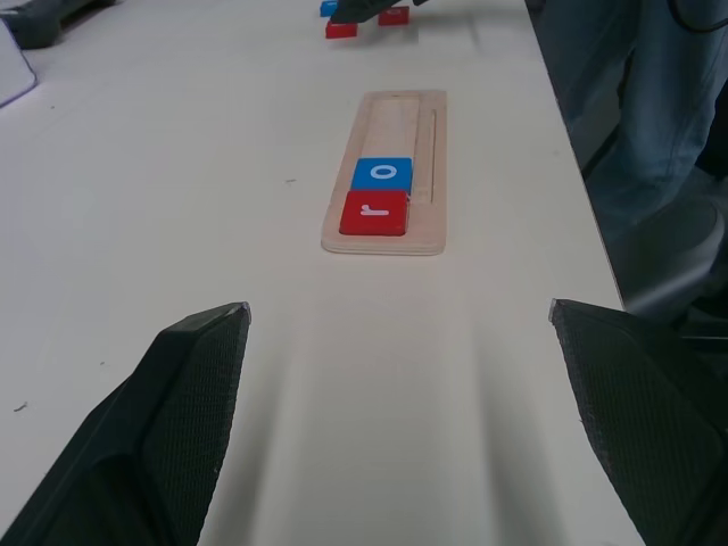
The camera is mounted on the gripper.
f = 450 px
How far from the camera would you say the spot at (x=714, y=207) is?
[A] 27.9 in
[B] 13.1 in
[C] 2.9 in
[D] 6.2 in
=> [B]
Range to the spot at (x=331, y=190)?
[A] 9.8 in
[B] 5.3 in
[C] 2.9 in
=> [A]
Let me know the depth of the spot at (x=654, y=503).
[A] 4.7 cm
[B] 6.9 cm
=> [B]
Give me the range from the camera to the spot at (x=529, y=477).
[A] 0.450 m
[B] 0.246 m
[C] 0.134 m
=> [C]
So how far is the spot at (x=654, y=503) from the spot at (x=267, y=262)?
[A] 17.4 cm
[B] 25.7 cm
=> [A]
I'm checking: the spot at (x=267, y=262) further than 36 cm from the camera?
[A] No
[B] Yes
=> [A]
